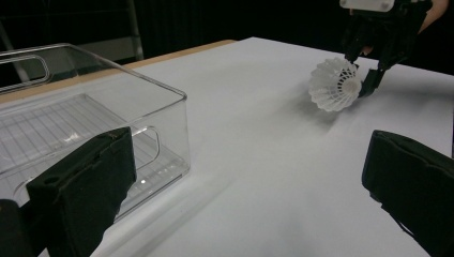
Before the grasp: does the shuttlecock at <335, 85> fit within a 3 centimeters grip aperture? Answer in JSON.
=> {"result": false}
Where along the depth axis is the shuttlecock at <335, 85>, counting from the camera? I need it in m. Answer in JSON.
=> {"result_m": 0.311}
